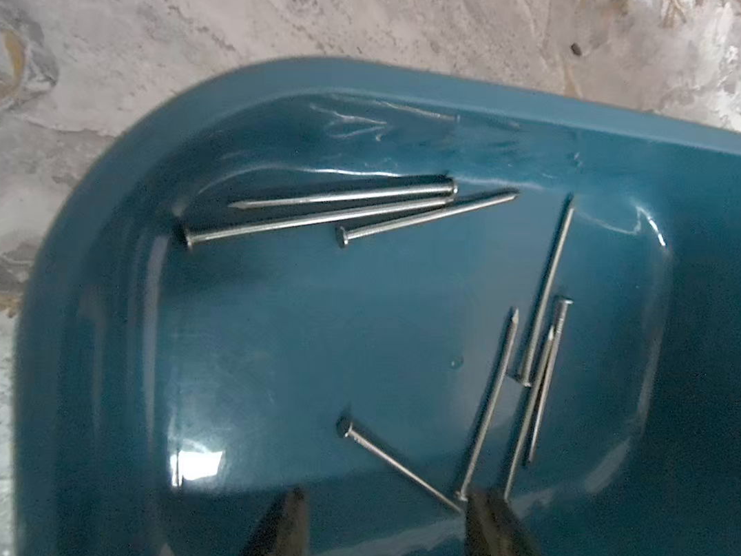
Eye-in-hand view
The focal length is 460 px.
Input: How far is the nail at column 510, row 333 displaced sideways from the gripper fingers? Tell me briefly.
Output: 4.8 cm to the right, roughly.
Input: How far forward, along the gripper's axis, is the nail at column 510, row 333 from the tips of the jaws? Tell me briefly.
Output: 8.5 cm.
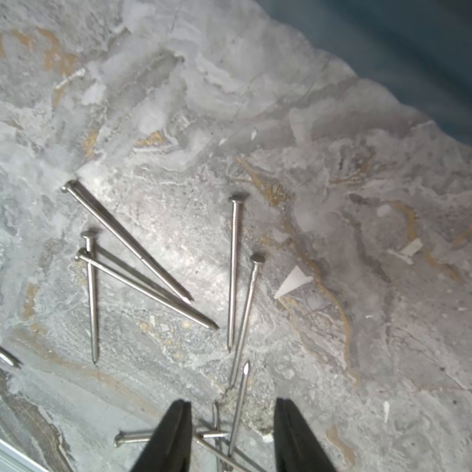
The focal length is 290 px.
Input: How far is the nail at column 71, row 187 displaced sideways from the gripper fingers? Tell me briefly.
Output: 7.5 cm to the left, roughly.
Input: How far forward, along the gripper's axis, is the nail at column 71, row 187 from the tips of the jaws? Tell me briefly.
Output: 6.2 cm.
